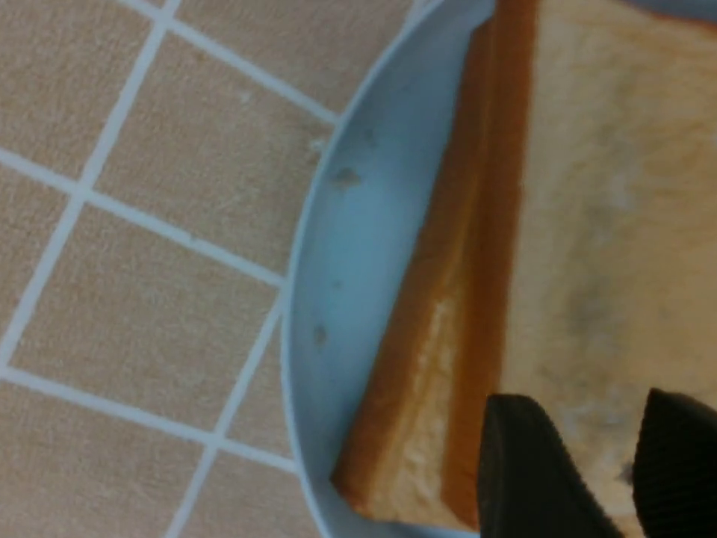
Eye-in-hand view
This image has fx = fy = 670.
300 mm: is the surface at (x=243, y=481) farther than that from the camera?
(a) Yes
(b) No
Answer: (b)
Work out how far the surface at (x=231, y=263) is from the camera's viewpoint.
(a) 77 mm
(b) 150 mm
Answer: (b)
Report the depth value at the surface at (x=247, y=23).
(a) 33 mm
(b) 69 mm
(c) 146 mm
Answer: (c)
How far off is the surface at (x=232, y=424) from whoever took this picture?
(a) 77 mm
(b) 155 mm
(c) 38 mm
(d) 19 mm
Answer: (b)
Please estimate how far the surface at (x=232, y=424) lies from the surface at (x=537, y=337).
(a) 40 mm
(b) 125 mm
(c) 71 mm
Answer: (c)
Is distance camera to the surface at (x=706, y=33) smaller than 70 mm?
(a) No
(b) Yes
Answer: (a)
